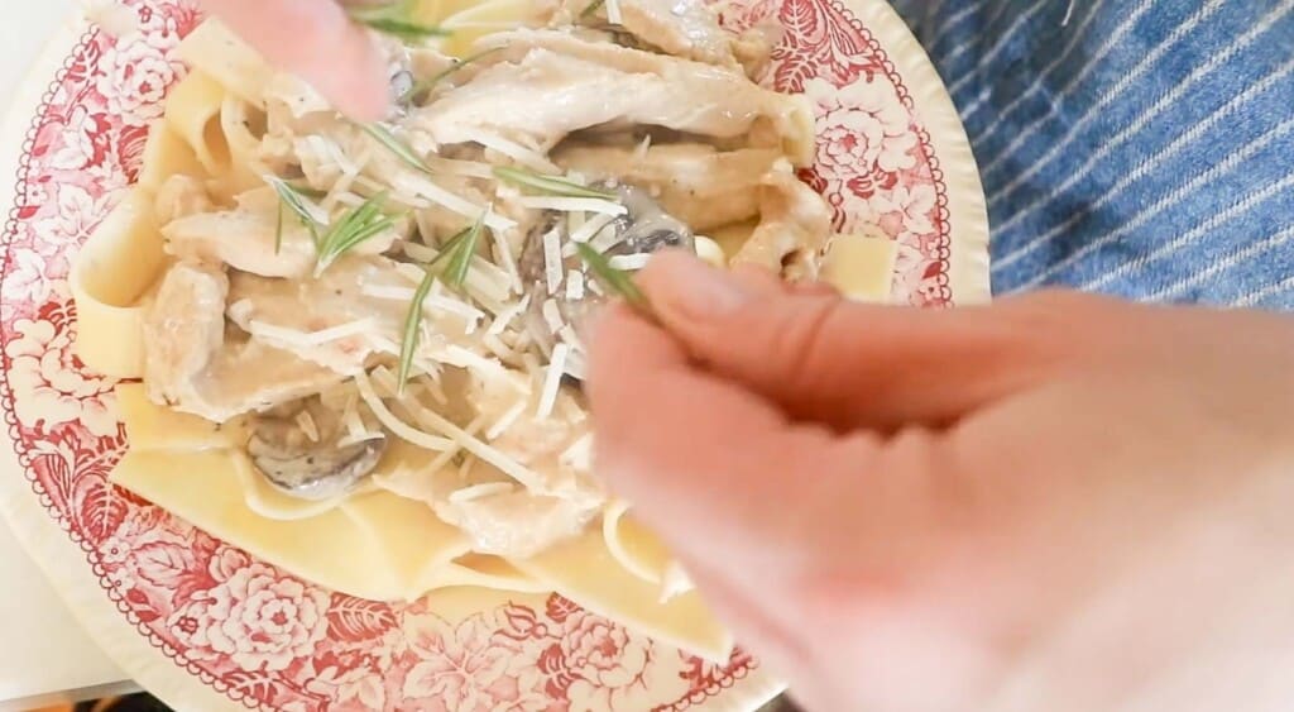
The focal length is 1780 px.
The fresh rosemary sprig at (446, 275): how wide?
Answer: Somewhere near 0.9 cm.
What is the distance between the camera and the cooked chicken strip at (609, 98)?
Answer: Estimated at 41.8 cm.
what is distance of the sliced mushroom at (629, 242) to the camera
Answer: Looks like 40.4 cm.
Quick one: the sliced mushroom at (629, 242) or the cooked chicken strip at (609, 98), which is bigger?
Answer: the cooked chicken strip
Give me the longest visible dimension of the grated parmesan cheese at (471, 443).
Answer: 4.9 cm or so.
What's the straight distance from the fresh rosemary sprig at (446, 275) over to the sliced mushroom at (629, 242)?
Answer: Close to 4.2 cm.
